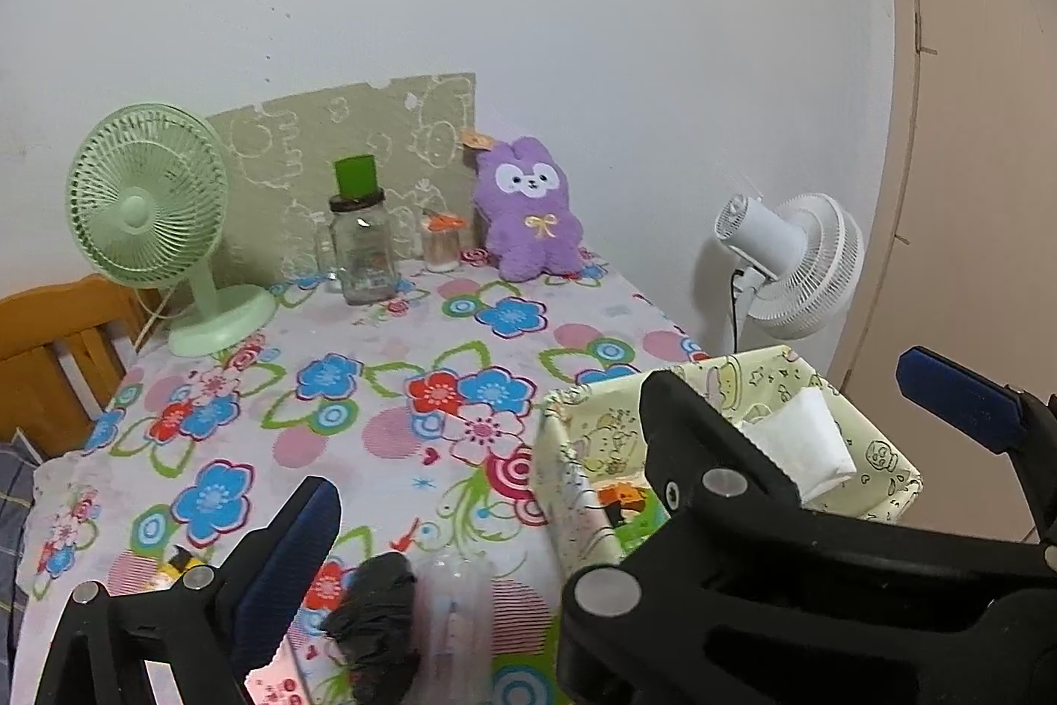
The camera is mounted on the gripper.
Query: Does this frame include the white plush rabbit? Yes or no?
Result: no
Query: How wide is the purple plush rabbit from the gripper's point of view? (Unit: millimetres) Number only. Not visible? Then just say "N/A".
Result: 117
Query: Locate a green lid with one point. Not visible? Then just say "N/A".
Result: (356, 177)
Query: Find a green desk fan. Give the pixel, then the depth in millimetres. Not visible? Then just say "N/A".
Result: (155, 235), 365 millimetres
Query: What's the camera depth reading for the small orange-topped jar? (Unit: millimetres) Number only. Not visible? Then just say "N/A".
Result: 630
